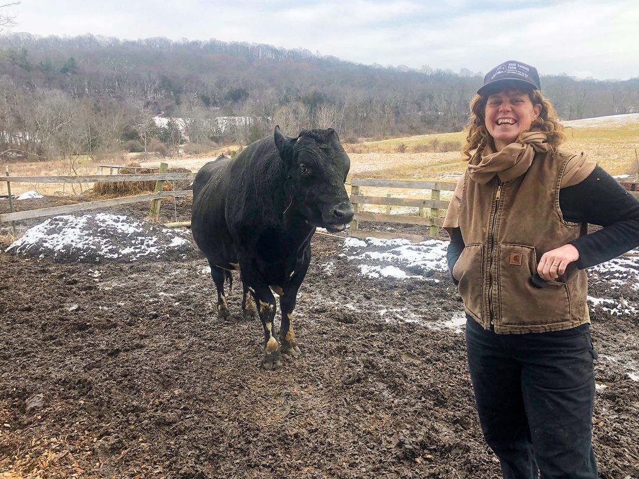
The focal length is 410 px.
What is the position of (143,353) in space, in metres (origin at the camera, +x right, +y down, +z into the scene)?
(-1.77, 1.15, 4.16)

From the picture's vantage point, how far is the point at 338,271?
23.0 feet

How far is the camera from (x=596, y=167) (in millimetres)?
1587

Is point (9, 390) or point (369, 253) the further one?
point (369, 253)

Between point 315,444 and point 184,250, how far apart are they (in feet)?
20.3

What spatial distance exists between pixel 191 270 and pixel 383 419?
5.05 metres

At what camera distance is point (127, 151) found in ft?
169

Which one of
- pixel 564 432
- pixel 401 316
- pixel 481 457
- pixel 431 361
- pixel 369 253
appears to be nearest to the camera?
pixel 564 432

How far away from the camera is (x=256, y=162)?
3.94 metres

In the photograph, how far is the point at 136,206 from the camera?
13613mm

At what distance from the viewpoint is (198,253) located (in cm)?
825

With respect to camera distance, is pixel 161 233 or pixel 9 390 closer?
pixel 9 390

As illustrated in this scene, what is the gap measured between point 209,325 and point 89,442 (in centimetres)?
221

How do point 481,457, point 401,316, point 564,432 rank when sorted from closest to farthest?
point 564,432 < point 481,457 < point 401,316

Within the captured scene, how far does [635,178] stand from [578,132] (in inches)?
1957

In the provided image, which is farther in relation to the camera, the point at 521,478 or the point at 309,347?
the point at 309,347

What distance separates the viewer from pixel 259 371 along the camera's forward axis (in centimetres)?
386

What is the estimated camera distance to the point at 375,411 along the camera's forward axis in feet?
10.4

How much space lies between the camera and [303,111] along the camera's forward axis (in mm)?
66220

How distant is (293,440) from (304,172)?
1993 millimetres

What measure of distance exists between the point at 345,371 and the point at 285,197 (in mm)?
1666

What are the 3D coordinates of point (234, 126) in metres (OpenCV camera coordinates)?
(-14.42, -19.10, 69.09)

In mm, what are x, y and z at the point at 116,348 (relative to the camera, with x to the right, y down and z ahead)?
(-2082, 1119, 4235)
